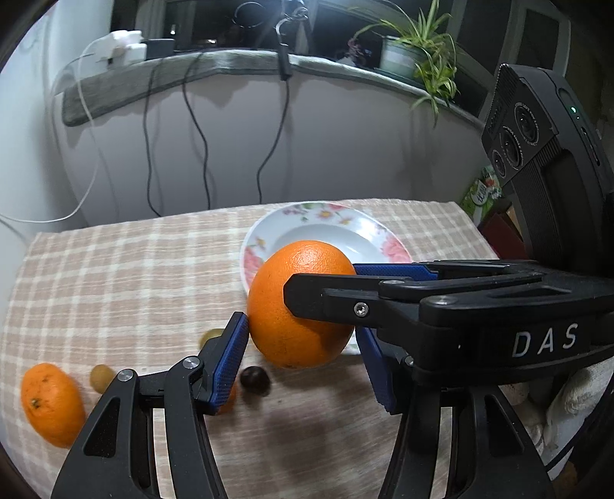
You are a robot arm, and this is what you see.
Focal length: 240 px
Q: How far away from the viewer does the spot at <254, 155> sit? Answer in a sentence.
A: The depth of the spot at <254, 155> is 42.8 centimeters.
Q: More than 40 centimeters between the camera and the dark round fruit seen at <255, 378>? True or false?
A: False
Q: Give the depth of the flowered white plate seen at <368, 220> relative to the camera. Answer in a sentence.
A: From where the picture was taken, the flowered white plate seen at <368, 220> is about 27.2 centimeters away.
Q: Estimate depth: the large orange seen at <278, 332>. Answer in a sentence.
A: The estimated depth of the large orange seen at <278, 332> from the camera is 10.4 centimeters.
